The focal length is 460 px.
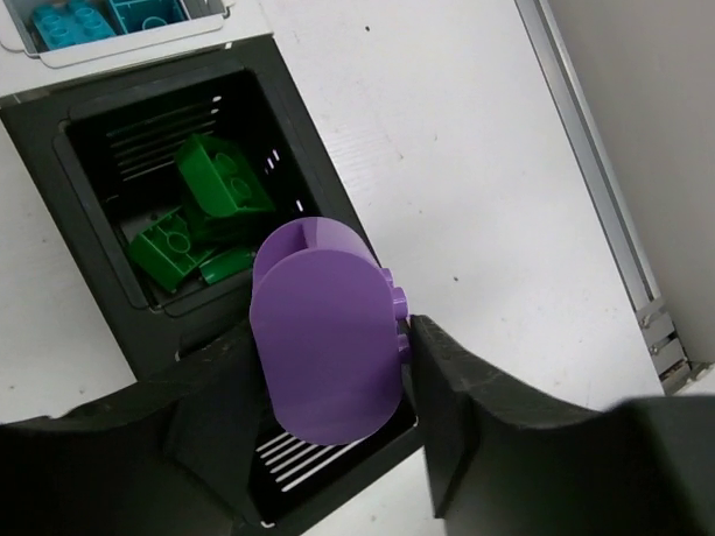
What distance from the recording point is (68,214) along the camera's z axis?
157 mm

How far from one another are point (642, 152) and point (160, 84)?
1.500 ft

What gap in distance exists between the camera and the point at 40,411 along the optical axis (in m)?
0.254

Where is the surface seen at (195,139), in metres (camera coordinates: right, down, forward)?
(-0.080, -0.064, 0.225)

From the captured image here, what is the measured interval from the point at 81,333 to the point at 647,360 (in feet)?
1.563

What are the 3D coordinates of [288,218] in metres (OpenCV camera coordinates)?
(-0.034, -0.025, 0.227)

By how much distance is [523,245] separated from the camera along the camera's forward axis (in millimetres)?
394

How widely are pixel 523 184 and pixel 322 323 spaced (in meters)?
0.328

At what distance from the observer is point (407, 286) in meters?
0.349

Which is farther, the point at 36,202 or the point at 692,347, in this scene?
the point at 692,347

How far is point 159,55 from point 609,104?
44.8cm

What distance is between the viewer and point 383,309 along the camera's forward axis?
12.7cm

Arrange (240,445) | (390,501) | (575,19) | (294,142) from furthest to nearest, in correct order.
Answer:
(575,19) > (390,501) > (294,142) > (240,445)

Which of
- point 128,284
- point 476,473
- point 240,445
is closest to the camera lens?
point 476,473

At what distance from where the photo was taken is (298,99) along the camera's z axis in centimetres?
19.4

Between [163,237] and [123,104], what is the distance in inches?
3.46

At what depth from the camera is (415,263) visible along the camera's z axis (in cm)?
35.3

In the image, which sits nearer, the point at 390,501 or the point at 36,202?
the point at 36,202

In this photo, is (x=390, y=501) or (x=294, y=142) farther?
(x=390, y=501)

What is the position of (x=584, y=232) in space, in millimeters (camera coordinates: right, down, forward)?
(211, -33, 423)

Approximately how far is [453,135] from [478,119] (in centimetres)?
3.3

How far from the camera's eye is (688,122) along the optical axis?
41.7cm

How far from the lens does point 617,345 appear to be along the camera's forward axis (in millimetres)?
422
